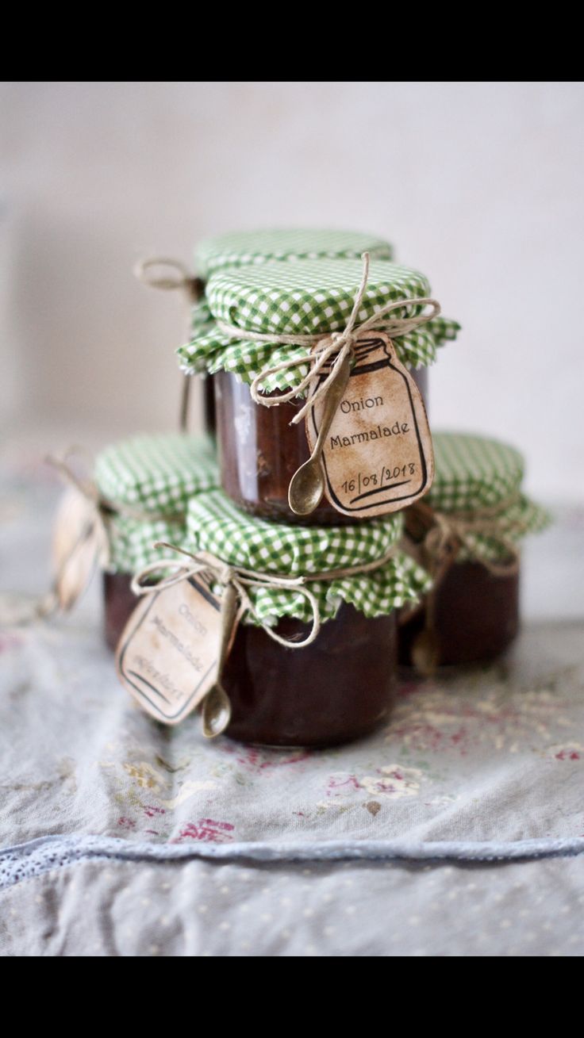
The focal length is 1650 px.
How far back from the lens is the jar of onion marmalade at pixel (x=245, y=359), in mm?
541 millimeters
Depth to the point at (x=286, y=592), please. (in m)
0.557 meters
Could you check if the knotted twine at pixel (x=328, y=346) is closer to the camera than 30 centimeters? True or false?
False
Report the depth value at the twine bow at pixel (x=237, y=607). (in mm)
569 millimeters
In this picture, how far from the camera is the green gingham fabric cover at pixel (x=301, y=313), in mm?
529 millimeters
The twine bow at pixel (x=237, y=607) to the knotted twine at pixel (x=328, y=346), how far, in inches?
3.9 inches
